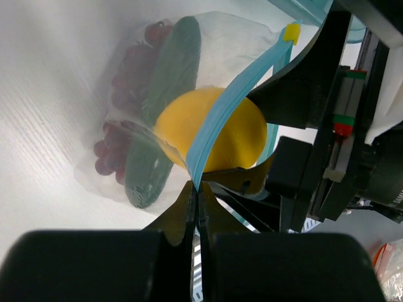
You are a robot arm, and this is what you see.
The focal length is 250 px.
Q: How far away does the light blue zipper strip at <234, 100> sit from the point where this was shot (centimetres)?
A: Roughly 13.5 cm.
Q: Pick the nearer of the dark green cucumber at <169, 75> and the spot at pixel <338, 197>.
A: The spot at pixel <338, 197>.
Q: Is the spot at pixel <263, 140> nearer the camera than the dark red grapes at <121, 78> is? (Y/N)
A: Y.
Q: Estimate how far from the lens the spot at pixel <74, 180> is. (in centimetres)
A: Roughly 30.3 cm.
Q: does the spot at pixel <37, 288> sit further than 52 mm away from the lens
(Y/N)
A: N.
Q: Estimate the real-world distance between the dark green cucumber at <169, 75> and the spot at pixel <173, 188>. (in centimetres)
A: Roughly 15.6 cm.
